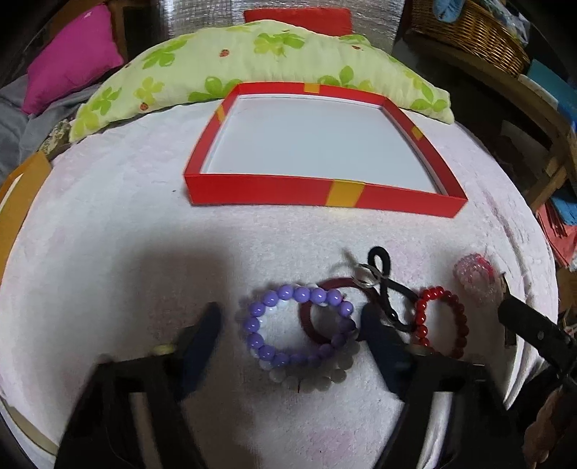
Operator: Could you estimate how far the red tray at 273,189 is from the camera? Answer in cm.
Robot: 16.2 centimeters
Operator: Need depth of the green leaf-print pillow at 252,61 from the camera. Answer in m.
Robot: 0.278 meters
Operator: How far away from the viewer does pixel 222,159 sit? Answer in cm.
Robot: 20.6 centimeters
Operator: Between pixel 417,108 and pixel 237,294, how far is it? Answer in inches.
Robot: 20.3 inches
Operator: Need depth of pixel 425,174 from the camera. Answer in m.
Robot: 0.223 meters
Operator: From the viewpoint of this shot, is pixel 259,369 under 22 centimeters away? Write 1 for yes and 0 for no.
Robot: 1
